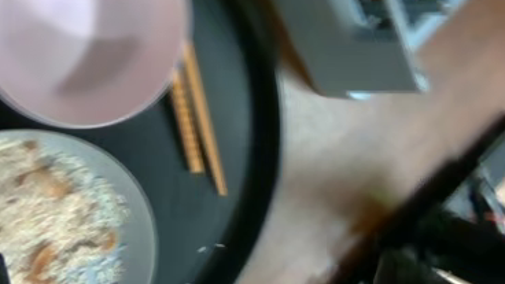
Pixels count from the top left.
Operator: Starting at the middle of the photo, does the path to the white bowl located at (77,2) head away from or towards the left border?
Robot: towards
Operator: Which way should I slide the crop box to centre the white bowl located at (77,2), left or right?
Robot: left
